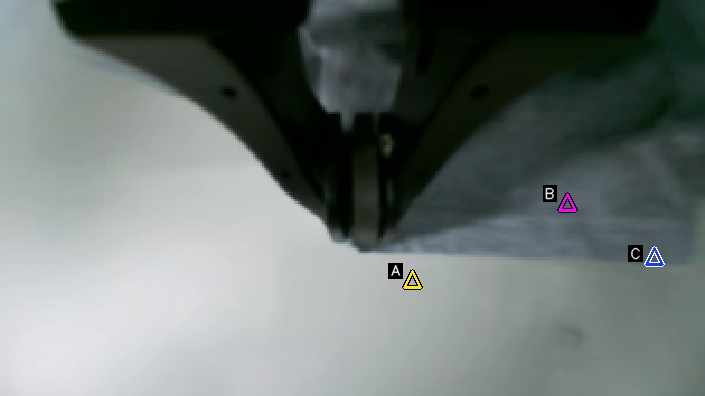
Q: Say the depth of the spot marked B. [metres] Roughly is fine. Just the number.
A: 0.13
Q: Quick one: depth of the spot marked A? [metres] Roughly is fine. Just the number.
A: 0.14
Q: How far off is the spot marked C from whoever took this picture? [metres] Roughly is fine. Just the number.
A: 0.13
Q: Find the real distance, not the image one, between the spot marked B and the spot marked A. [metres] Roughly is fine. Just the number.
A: 0.07
